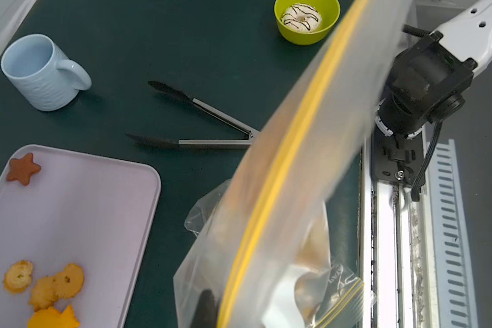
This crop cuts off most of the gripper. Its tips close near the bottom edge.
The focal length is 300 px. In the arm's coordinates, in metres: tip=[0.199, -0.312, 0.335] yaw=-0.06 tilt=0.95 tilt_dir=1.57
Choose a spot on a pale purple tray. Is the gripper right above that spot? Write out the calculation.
Pale purple tray: pixel (98, 206)
Spot straight below the gripper: (240, 306)
Offset right in the image ≈ -0.212 m
Offset up in the image ≈ 0.128 m
Image right, in the arm's axes = (cos(yaw), sin(yaw)) = (cos(-0.06), sin(-0.06)) = (0.998, -0.060)
Image up, in the arm's axes = (-sin(yaw), cos(yaw)) = (0.060, 0.998)
Move = offset right × image right + offset up × image up = -0.212 × (0.998, -0.060) + 0.128 × (0.060, 0.998) = (-0.204, 0.140) m
Goal = tip + move = (0.199, -0.312) + (-0.204, 0.140) = (-0.005, -0.172) m
Length of the move = √((-0.204)² + 0.140²) = 0.247 m
Lined up (within 0.02 m)? 0.247 ≥ 0.02, so no
